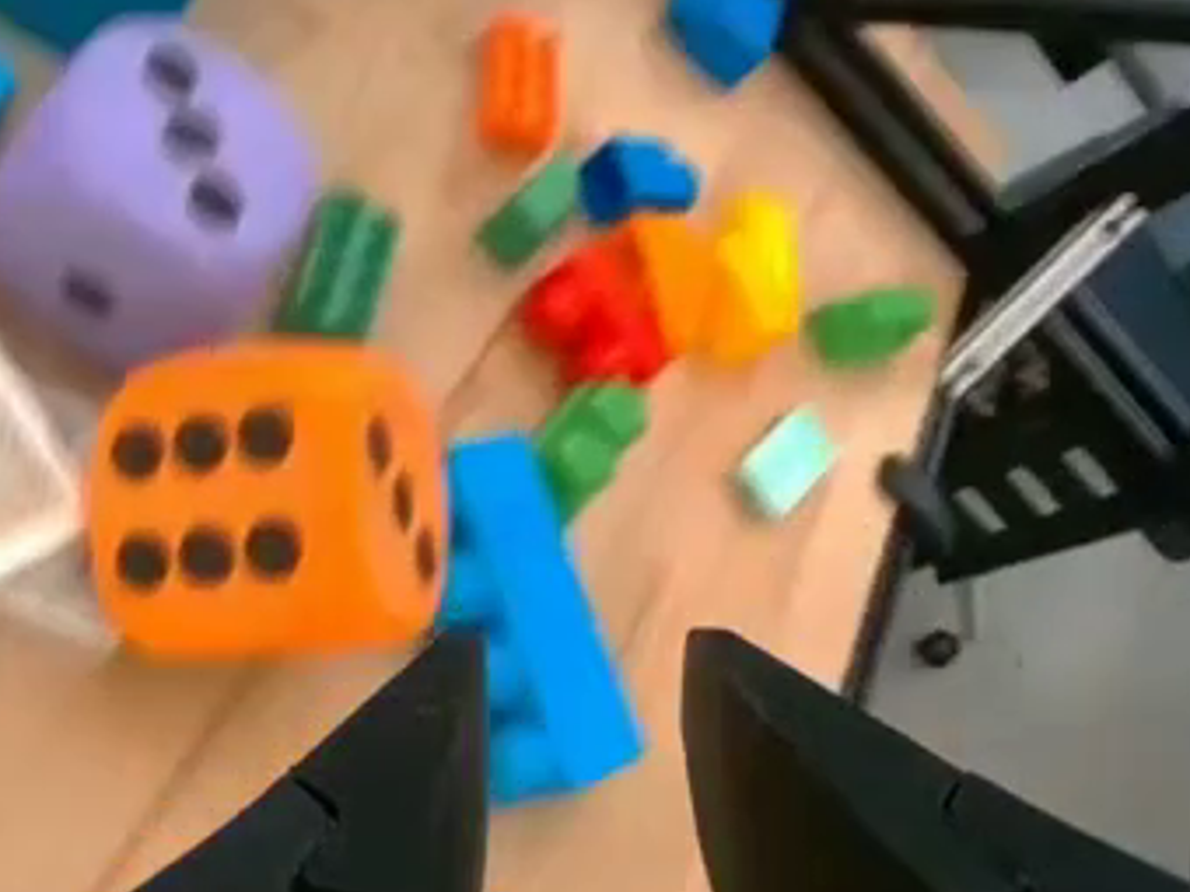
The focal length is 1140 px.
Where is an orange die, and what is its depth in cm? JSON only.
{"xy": [264, 463], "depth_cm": 28.4}
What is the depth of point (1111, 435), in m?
0.77
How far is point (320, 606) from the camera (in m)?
0.28
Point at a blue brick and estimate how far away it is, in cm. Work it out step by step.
Pixel: (568, 736)
Opposite edges: (468, 446), (572, 787)
Size in pixels = √((572 − 468)² + (787 − 446)²) = 357 px
True size ≈ 12.4 cm
Distance from the camera = focal length × true size ÷ size in pixels = 1140 × 12.4 ÷ 357 = 39.6 cm
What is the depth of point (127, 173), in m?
0.32
